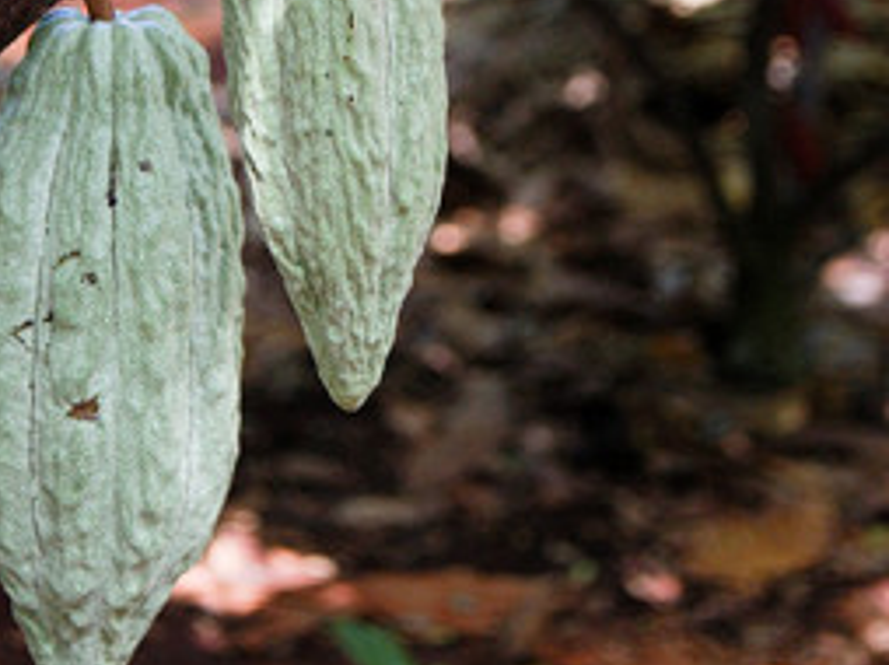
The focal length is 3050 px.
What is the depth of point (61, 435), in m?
0.99
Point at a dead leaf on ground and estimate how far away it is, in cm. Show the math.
Pixel: (418, 607)
Opposite edges: (243, 628), (561, 603)
Size in pixels = sqrt((561 - 243)**2 + (628 - 603)**2) = 319 px
Actual size ~ 19.9 cm
Distance = focal length * actual size / size in pixels = 3050 * 19.9 / 319 = 190.3 cm
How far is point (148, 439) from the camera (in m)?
0.99
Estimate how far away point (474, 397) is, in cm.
222.9
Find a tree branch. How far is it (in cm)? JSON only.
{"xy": [614, 33], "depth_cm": 216.1}
